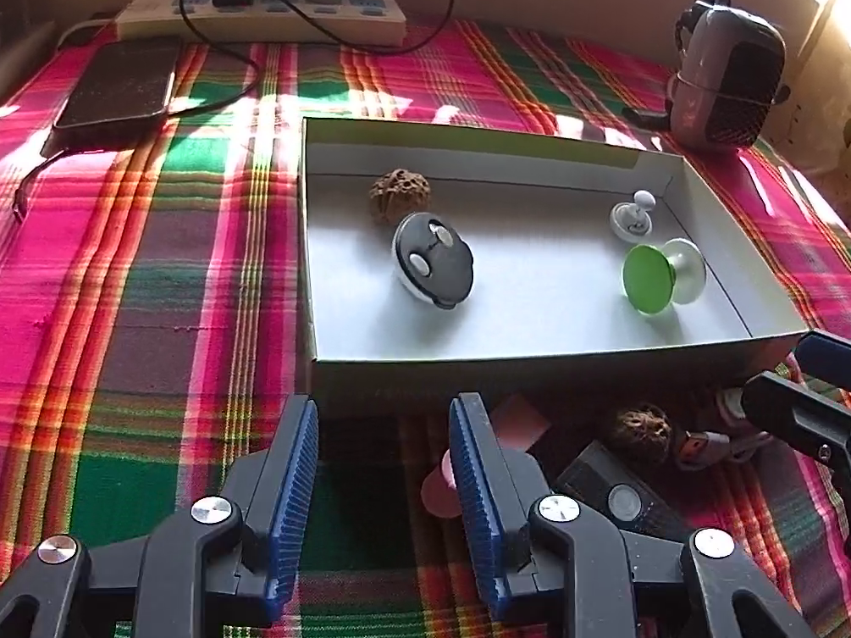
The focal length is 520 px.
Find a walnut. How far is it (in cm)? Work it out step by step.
Pixel: (400, 195)
Edge pixels: (371, 209), (426, 180)
Span in the image = √((426 − 371)² + (209 − 180)²) = 62 px
Actual span ≈ 2.9 cm
Depth = focal length × actual span / span in the image = 520 × 2.9 / 62 = 24.3 cm
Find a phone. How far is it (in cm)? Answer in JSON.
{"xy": [119, 91], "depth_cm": 29.6}
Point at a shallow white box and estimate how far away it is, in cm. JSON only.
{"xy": [517, 358], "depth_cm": 16.2}
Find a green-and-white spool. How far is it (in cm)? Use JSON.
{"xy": [661, 278], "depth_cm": 21.9}
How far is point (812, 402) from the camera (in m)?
0.115
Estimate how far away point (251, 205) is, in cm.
25.0
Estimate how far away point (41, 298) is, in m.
0.192
